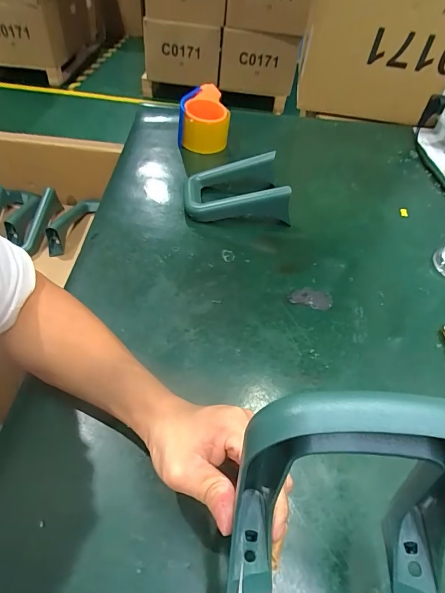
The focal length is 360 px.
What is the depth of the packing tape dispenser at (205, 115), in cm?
70.2
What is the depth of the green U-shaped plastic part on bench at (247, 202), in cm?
56.7
